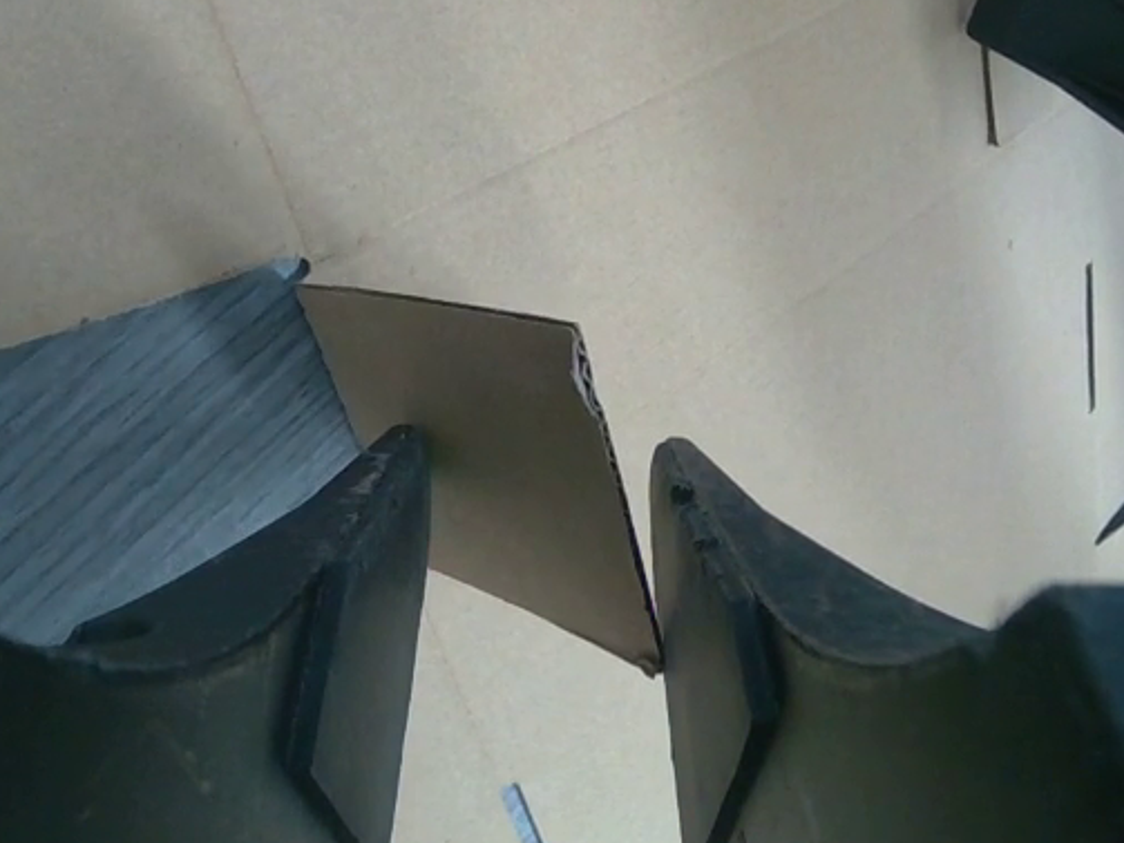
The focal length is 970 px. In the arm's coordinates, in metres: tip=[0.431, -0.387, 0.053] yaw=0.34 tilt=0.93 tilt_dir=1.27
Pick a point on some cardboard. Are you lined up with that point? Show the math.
Cardboard: at (470, 372)
Spot straight below the gripper: (441, 408)
Gap right in the picture ≈ -0.020 m, after correcting for the viewing angle (in raw pixels, the point is right of the landing spot)
Gap up in the picture ≈ 0.016 m
Picture right, in the arm's axes = (cos(yaw), sin(yaw)) = (cos(0.34), sin(0.34)) = (0.943, 0.333)
Picture up, in the arm's axes = (-sin(yaw), cos(yaw)) = (-0.333, 0.943)
Move = gap right * picture right + gap up * picture up = -0.020 * (0.943, 0.333) + 0.016 * (-0.333, 0.943) = (-0.024, 0.008) m
Goal = tip + move = (0.431, -0.387) + (-0.024, 0.008) = (0.407, -0.379) m
Distance to move = sqrt((-0.024)^2 + 0.008^2) = 0.025 m
Lined up (within 0.02 m)? 0.025 >= 0.02, so no
